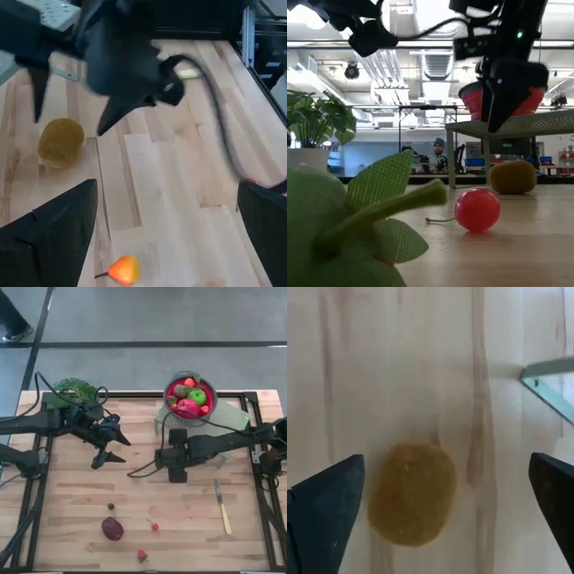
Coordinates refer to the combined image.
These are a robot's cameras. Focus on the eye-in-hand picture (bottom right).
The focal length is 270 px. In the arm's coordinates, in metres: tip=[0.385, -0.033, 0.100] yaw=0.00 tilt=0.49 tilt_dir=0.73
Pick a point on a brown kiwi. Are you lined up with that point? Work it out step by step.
Brown kiwi: at (411, 495)
Spot straight below the gripper: (390, 440)
Error right in the picture ≈ 0.005 m
Error up in the picture ≈ -0.032 m
Picture right, in the arm's axes = (cos(yaw), sin(yaw)) = (cos(0.00), sin(0.00)) = (1.000, 0.000)
Picture up, in the arm's axes = (-sin(yaw), cos(yaw)) = (0.000, 1.000)
Move = error right × picture right + error up × picture up = 0.005 × (1.000, 0.000) + (-0.032) × (0.000, 1.000) = (0.005, -0.032) m
Target = tip + move = (0.385, -0.033) + (0.005, -0.032) = (0.390, -0.065) m
Length of the move = √(0.005² + (-0.032)²) = 0.032 m
Lined up (within 0.02 m)? 0.032 ≥ 0.02, so no
